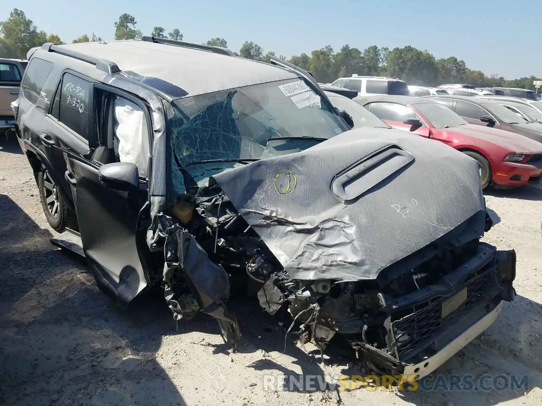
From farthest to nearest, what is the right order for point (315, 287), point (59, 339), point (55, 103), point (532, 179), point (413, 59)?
point (413, 59), point (532, 179), point (55, 103), point (59, 339), point (315, 287)

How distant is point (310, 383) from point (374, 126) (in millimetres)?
3978

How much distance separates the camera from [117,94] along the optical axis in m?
3.66

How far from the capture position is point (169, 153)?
3.17m

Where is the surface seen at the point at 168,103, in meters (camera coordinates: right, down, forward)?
(-0.81, -0.79, 3.37)

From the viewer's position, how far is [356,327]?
265cm

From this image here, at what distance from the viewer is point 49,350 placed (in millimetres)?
3203

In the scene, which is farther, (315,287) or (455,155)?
(455,155)

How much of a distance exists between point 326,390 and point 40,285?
2.87 m

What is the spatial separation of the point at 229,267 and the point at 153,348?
0.92 m

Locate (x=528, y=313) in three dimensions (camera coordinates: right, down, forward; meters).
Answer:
(2.38, 1.02, 3.93)

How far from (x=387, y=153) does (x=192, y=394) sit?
7.33 feet

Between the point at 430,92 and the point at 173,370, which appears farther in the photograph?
the point at 430,92

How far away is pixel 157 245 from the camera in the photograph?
9.46 ft

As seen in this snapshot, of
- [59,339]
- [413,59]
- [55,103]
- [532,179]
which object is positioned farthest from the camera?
[413,59]

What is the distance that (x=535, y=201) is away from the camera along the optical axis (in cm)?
771

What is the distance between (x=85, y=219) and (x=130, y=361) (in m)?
1.28

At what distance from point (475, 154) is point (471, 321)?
5.74 meters

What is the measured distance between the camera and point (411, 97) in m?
9.20

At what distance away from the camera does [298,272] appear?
259 cm

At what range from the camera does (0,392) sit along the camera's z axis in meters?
2.77

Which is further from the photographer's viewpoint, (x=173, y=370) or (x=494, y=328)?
(x=494, y=328)

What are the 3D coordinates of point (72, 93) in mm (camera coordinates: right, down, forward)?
(-1944, -1069, 4164)
